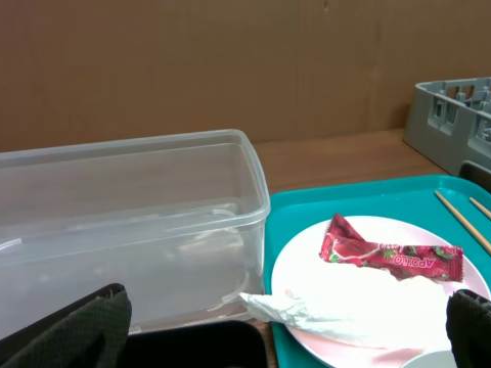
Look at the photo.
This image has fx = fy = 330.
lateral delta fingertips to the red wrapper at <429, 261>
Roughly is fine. Right by 12 cm.
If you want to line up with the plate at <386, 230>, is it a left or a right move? Right.
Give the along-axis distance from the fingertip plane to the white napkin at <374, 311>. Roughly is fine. ~12 cm.
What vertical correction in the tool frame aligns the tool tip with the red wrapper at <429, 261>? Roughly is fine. Down by 11 cm.
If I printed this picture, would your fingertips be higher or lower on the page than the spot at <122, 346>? Higher.
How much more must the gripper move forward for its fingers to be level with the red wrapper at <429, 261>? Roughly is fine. ~16 cm.
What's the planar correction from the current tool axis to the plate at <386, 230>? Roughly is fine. Right by 10 cm; down by 13 cm.
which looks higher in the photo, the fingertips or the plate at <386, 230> The plate at <386, 230>.
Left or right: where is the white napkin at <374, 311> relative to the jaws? Right.
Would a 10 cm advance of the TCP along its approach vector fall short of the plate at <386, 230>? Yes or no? Yes.
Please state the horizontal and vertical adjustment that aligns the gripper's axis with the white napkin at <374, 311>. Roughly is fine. Right by 7 cm; down by 13 cm.
